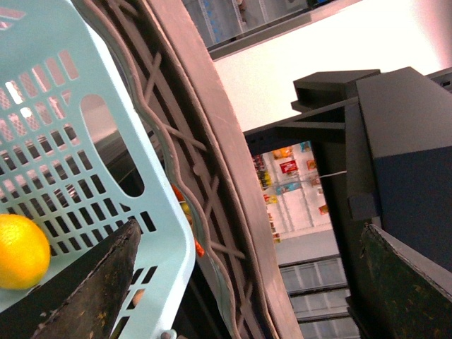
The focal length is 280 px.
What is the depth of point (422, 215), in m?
0.273
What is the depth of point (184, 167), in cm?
7.6
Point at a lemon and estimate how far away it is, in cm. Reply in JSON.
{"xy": [22, 251], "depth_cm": 26.2}
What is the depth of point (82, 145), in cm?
27.8
